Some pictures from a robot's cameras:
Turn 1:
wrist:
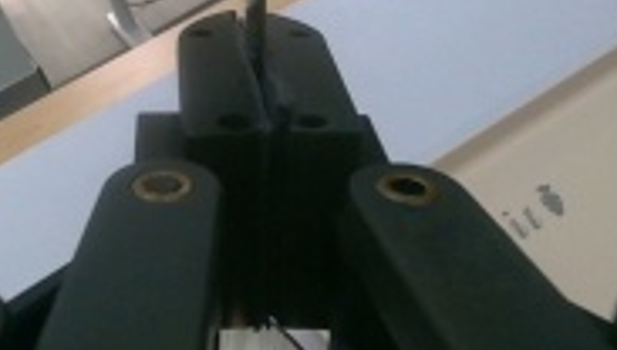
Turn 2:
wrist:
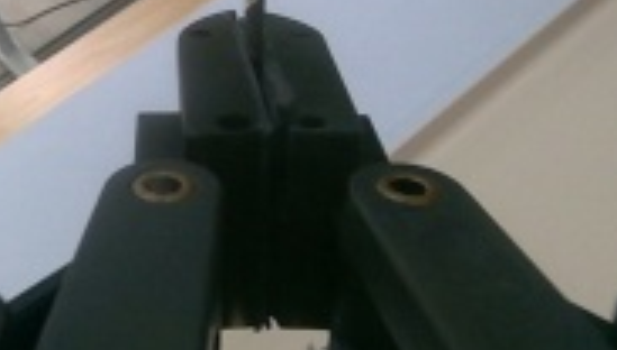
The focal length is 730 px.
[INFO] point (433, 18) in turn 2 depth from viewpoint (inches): 17.3
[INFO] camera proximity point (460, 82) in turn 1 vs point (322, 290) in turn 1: point (322, 290) in turn 1
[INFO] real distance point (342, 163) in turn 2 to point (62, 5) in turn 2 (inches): 87.1
